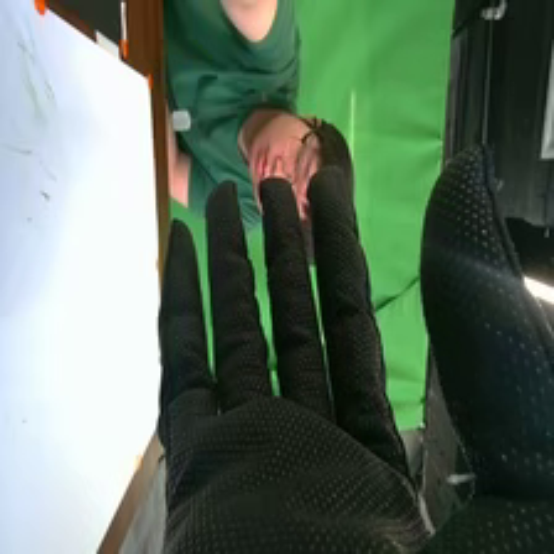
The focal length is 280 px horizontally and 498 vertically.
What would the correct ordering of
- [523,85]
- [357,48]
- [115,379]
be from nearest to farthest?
[115,379] → [357,48] → [523,85]

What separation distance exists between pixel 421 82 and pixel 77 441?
153.9cm

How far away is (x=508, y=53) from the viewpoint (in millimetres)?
2251

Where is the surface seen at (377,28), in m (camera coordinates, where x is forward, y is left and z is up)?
(1.320, -0.463, 0.660)

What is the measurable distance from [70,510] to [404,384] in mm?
1478

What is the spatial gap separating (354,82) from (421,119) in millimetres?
352

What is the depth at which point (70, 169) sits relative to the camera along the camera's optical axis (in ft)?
0.830

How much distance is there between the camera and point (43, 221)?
0.732 feet

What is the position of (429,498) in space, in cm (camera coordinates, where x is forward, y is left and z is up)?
(309.7, -166.9, -140.5)

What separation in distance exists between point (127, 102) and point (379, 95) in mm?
1277

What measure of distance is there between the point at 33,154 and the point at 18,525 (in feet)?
0.510

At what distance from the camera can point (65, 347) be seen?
24.6 centimetres

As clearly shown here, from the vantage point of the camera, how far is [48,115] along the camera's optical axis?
0.748 ft

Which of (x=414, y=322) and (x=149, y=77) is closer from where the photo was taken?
(x=149, y=77)

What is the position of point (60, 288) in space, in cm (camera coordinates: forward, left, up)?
(24.1, 19.1, -0.6)

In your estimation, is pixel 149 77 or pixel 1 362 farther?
pixel 149 77

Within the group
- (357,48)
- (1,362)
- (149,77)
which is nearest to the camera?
(1,362)

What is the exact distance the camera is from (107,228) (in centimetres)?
30.6

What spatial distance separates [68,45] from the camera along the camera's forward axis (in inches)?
9.81

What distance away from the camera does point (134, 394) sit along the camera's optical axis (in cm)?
36.3

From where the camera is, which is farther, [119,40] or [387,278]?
[387,278]

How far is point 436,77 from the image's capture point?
4.449 feet

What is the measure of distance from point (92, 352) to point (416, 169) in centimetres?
146.2
